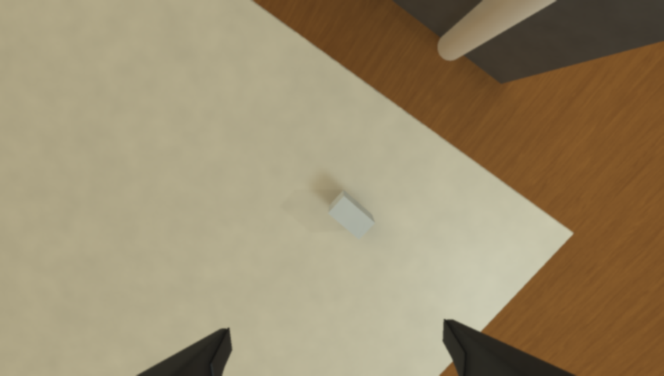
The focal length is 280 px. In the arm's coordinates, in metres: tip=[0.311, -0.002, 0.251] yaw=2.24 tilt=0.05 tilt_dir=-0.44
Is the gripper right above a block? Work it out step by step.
Block: at (351, 215)
Where the gripper would land: (340, 181)
Offset right in the image ≈ 0.014 m
Offset up in the image ≈ -0.038 m
Image right, in the arm's axes = (cos(yaw), sin(yaw)) = (cos(2.24), sin(2.24)) = (-0.620, 0.784)
Image up, in the arm's axes = (-sin(yaw), cos(yaw)) = (-0.784, -0.620)
Move = offset right × image right + offset up × image up = 0.014 × (-0.620, 0.784) + (-0.038) × (-0.784, -0.620) = (0.021, 0.035) m
Goal = tip + move = (0.311, -0.002) + (0.021, 0.035) = (0.332, 0.033) m
Distance to move = √(0.021² + 0.035²) = 0.041 m
Lined up (within 0.02 m)? 0.041 ≥ 0.02, so no
